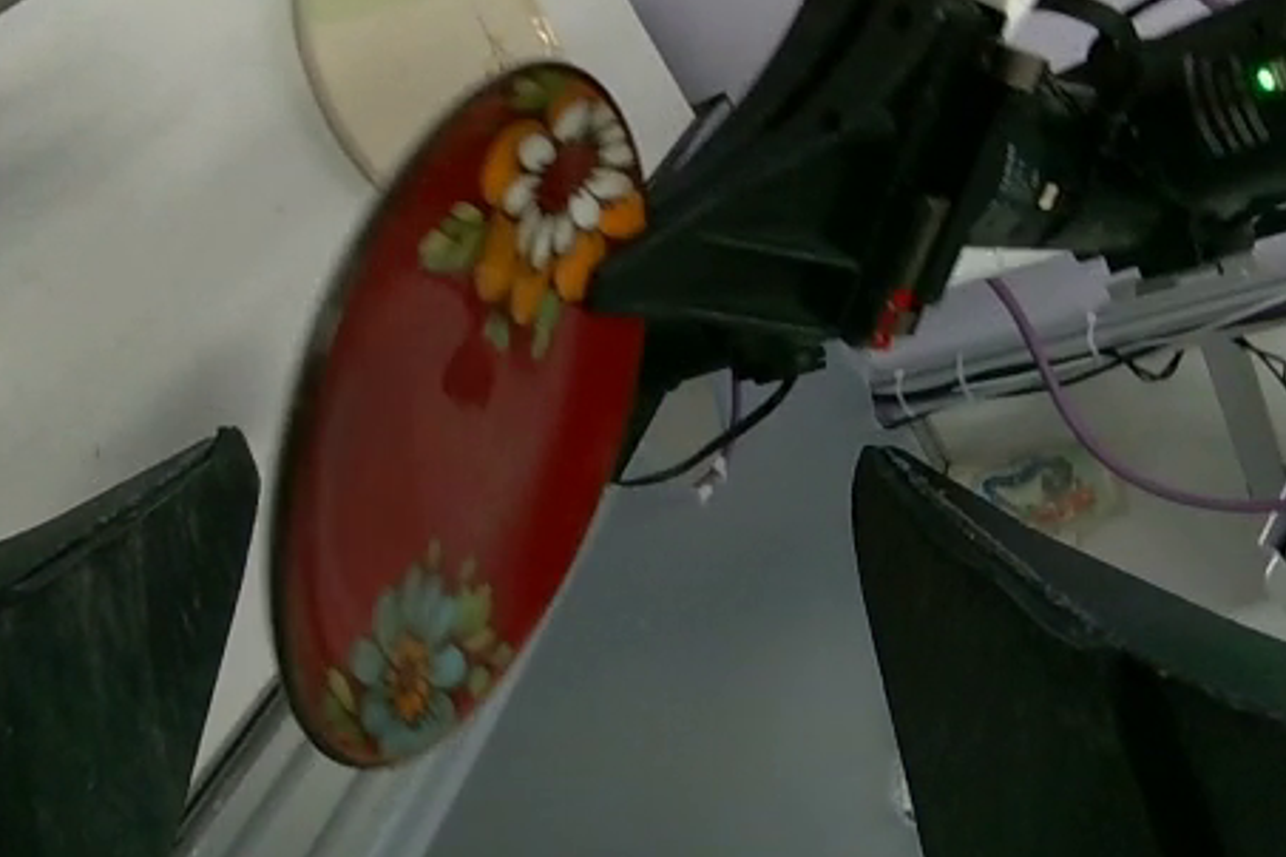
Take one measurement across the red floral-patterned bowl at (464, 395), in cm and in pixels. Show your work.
Physical size ≈ 15.4 cm
Edges: (362, 765), (556, 65)
Apparent size = √((556 − 362)² + (765 − 65)²) = 726 px
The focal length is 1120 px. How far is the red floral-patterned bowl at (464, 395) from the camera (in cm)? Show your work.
Distance from the camera = focal length × physical size ÷ apparent size = 1120 × 15.4 ÷ 726 = 23.8 cm
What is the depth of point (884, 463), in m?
0.138
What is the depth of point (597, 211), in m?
0.288
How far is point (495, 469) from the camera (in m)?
0.284
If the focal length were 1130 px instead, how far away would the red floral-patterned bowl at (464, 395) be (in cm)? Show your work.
Distance from the camera = focal length × physical size ÷ apparent size = 1130 × 15.4 ÷ 726 = 24.0 cm
